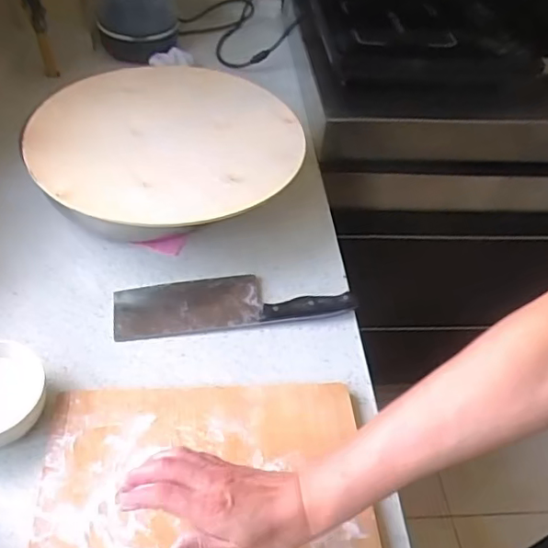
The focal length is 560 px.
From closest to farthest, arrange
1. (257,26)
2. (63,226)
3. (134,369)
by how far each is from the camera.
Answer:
(134,369) < (63,226) < (257,26)

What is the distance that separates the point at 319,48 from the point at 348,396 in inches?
31.62

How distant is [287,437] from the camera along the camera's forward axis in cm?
56.8

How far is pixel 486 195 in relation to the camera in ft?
3.36

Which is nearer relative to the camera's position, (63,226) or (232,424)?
(232,424)

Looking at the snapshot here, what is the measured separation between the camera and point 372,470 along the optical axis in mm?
411

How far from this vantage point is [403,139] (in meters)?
0.96

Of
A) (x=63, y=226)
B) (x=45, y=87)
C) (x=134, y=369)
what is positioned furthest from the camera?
(x=45, y=87)

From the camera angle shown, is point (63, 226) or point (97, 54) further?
point (97, 54)

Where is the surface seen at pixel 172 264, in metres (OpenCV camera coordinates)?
(-0.135, -0.013, 0.746)

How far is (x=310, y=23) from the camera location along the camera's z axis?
1.11 m

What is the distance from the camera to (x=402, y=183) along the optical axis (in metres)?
0.97

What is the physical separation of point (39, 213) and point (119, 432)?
0.37 metres

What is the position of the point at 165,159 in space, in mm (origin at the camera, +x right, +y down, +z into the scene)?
(-138, -146, 721)

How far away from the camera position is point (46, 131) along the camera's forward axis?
2.347ft

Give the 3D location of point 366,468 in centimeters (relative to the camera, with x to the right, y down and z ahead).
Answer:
(6.8, 14.3, 41.3)

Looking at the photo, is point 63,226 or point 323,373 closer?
point 323,373

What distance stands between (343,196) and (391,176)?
0.08 m

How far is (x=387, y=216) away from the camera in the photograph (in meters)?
1.04

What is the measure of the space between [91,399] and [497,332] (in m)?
0.40

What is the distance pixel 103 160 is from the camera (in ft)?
2.31

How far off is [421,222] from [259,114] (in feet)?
1.38

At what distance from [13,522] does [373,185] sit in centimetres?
71.9
